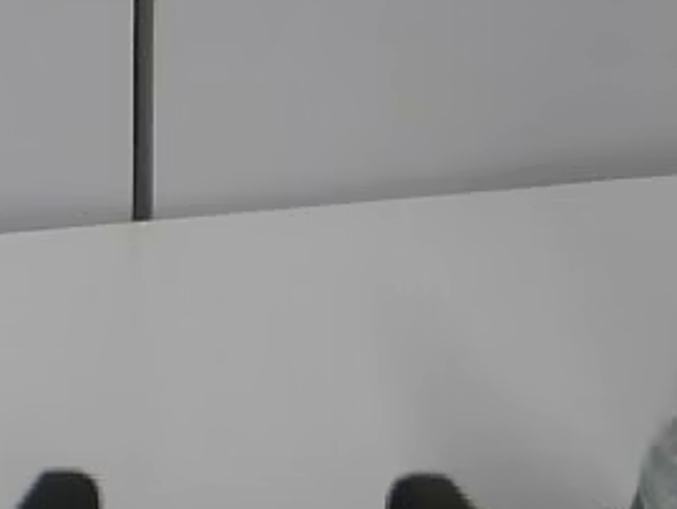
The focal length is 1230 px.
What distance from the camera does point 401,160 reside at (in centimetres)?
55.3

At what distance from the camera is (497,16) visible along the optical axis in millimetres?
528

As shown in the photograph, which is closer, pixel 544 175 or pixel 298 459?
pixel 298 459

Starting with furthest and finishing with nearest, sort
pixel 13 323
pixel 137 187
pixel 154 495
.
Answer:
pixel 137 187, pixel 13 323, pixel 154 495

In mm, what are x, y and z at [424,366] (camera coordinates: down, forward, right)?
(40, 448, 30)

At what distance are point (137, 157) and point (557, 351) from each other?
0.612ft

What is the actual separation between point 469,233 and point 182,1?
15.7cm

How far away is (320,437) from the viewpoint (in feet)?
1.343

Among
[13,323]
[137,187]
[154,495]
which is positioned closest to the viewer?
[154,495]

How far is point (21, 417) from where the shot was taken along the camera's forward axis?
1.318 feet

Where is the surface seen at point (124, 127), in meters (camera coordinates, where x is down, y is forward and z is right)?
(-0.052, 0.498, -0.087)

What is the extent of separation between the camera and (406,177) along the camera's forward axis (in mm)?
560

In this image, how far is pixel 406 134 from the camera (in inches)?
21.52

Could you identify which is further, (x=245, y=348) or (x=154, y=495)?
(x=245, y=348)

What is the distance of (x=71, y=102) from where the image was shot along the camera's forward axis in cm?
48.5

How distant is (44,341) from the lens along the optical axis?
43.8cm

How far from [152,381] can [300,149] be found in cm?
14.7

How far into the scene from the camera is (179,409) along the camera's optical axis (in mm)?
414

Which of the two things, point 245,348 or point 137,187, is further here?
point 137,187

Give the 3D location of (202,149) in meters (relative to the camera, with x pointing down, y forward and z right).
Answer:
(-0.044, 0.513, -0.057)

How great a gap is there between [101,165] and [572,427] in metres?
0.214

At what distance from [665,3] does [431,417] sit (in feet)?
0.784

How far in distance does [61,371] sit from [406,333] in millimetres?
127
